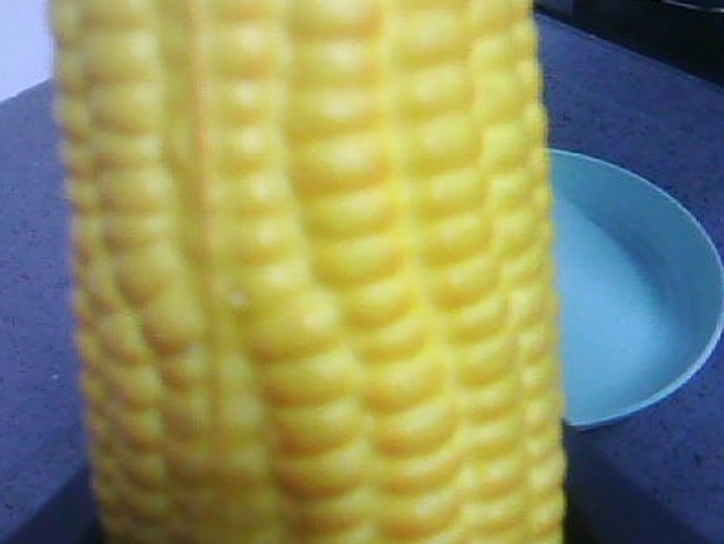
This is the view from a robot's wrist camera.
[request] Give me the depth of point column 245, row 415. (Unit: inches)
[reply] Approximately 3.1 in.
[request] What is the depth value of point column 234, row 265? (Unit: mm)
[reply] I'd say 75 mm.
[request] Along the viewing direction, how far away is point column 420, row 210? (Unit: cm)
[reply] About 7.6 cm from the camera.
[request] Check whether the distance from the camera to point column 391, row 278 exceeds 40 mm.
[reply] Yep
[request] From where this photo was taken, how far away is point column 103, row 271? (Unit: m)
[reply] Looks like 0.080 m.
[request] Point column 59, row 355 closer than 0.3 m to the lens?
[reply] Nope
